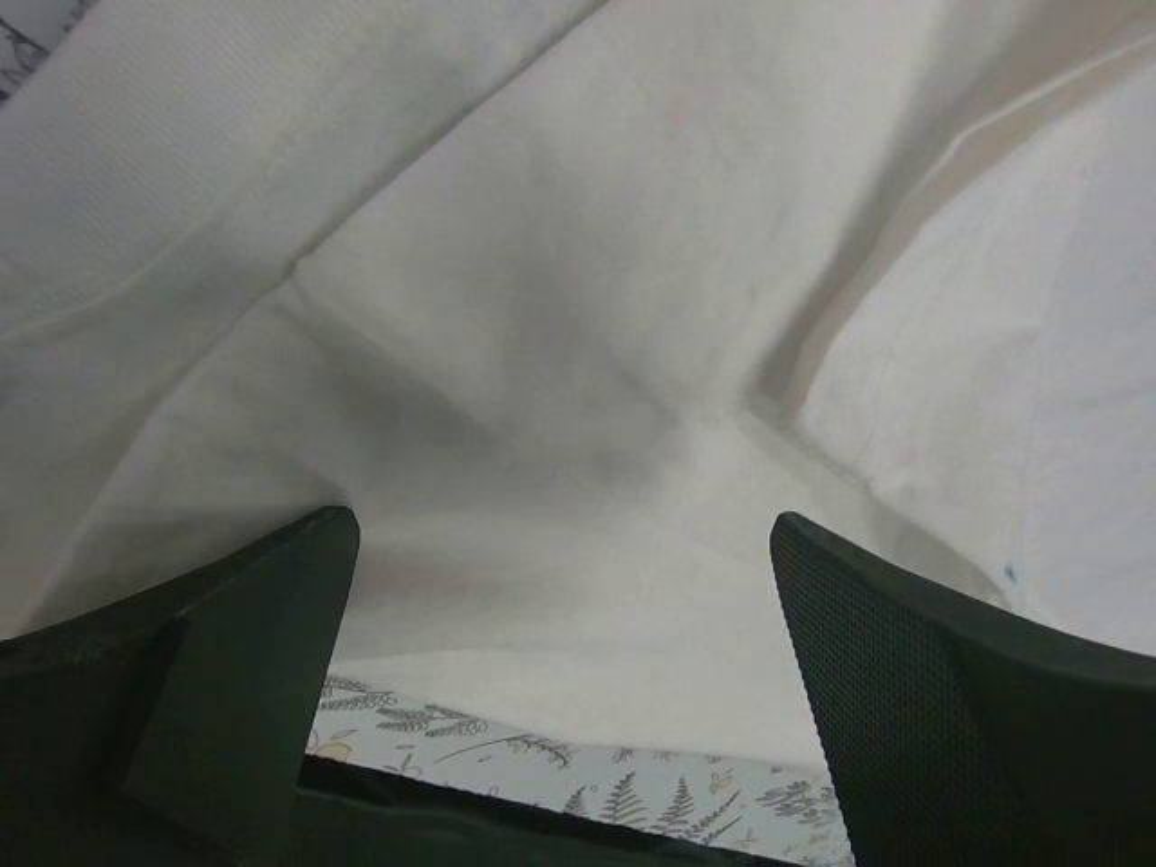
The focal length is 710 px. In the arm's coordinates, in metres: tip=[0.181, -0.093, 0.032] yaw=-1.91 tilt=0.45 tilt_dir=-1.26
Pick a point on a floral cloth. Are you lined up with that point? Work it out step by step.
Floral cloth: pixel (755, 808)
Spot straight below the gripper: (527, 472)
Error right in the image ≈ 0.106 m
Error up in the image ≈ -0.226 m
Image right, in the arm's axes = (cos(yaw), sin(yaw)) = (cos(-1.91), sin(-1.91)) = (-0.333, -0.943)
Image up, in the arm's axes = (-sin(yaw), cos(yaw)) = (0.943, -0.333)
Move = error right × image right + error up × image up = 0.106 × (-0.333, -0.943) + (-0.226) × (0.943, -0.333) = (-0.248, -0.025) m
New position = tip + move = (0.181, -0.093) + (-0.248, -0.025) = (-0.067, -0.118) m
Distance to move = √((-0.248)² + (-0.025)²) = 0.249 m
Lined up (within 0.02 m)? 0.249 ≥ 0.02, so no
